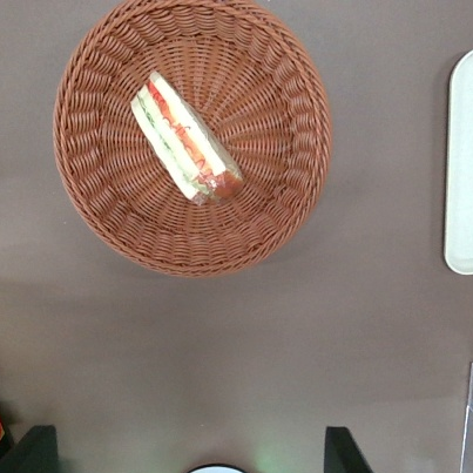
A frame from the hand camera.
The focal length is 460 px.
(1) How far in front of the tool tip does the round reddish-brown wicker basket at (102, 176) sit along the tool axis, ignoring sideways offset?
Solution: Roughly 39.1 centimetres ahead of the tips.
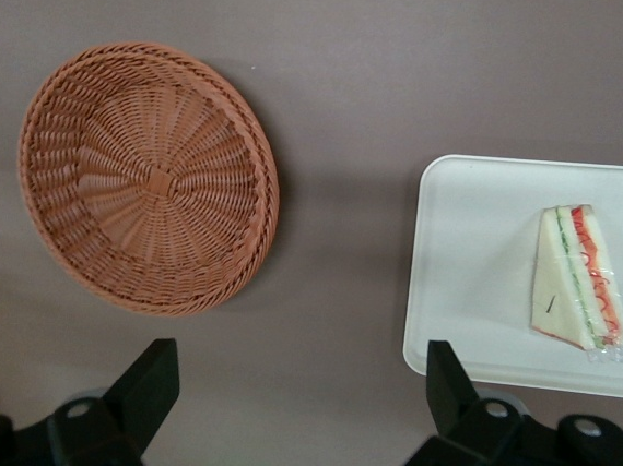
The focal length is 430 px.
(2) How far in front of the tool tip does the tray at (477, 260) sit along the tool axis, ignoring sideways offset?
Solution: Roughly 30.4 centimetres ahead of the tips.
